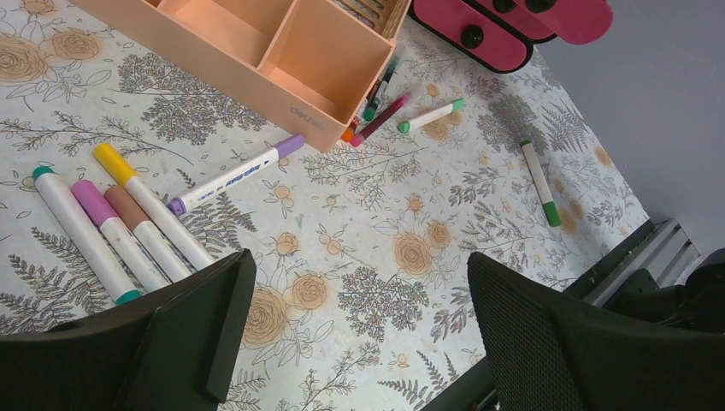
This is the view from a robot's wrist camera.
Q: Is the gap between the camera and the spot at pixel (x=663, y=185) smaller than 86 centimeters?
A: yes
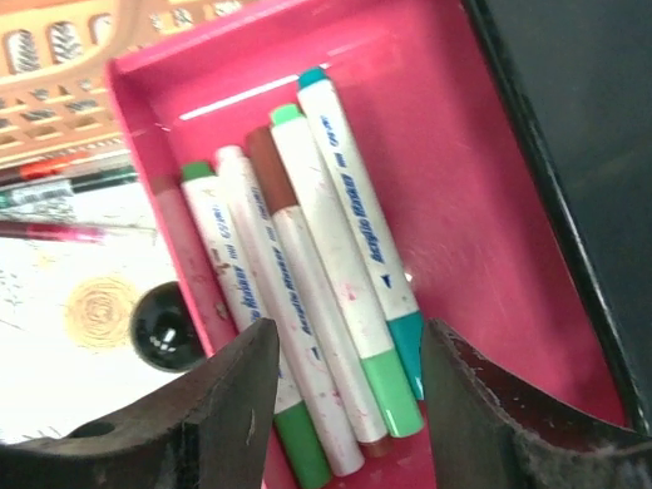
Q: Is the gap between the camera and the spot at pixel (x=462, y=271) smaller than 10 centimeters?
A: no
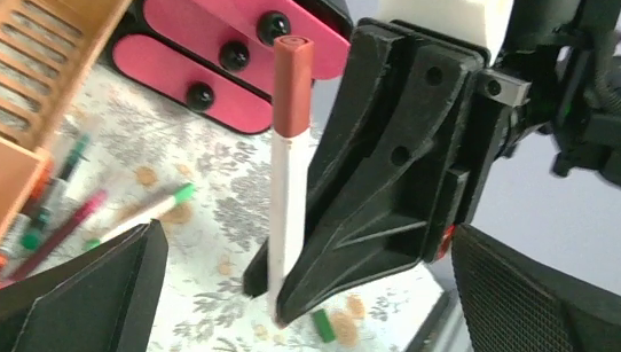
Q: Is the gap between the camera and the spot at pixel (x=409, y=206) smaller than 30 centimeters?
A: yes
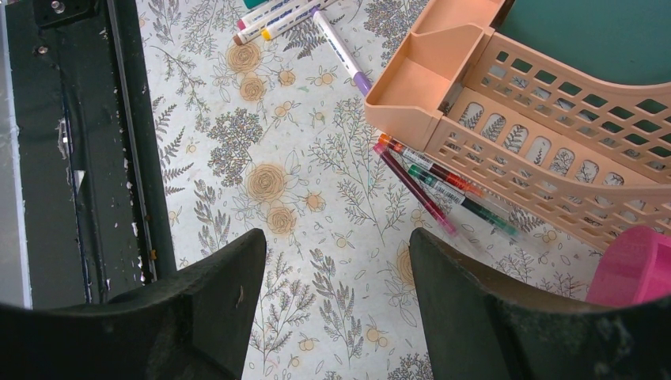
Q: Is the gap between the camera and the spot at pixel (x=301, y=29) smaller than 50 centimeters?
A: yes
